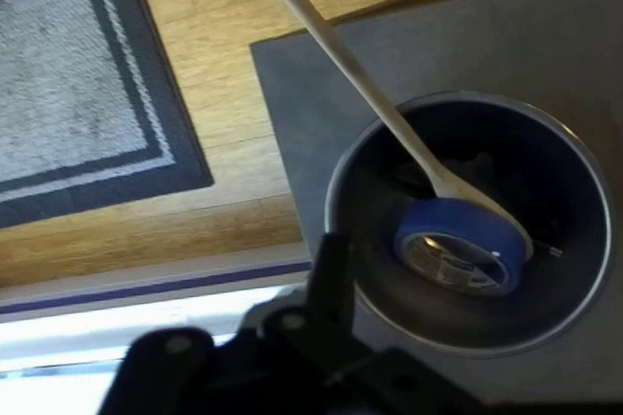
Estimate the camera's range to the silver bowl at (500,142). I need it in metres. about 0.455 metres
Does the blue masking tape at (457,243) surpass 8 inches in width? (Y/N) N
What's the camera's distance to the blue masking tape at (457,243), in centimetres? about 44.3 centimetres
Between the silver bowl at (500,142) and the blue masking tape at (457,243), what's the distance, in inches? about 3.1 inches
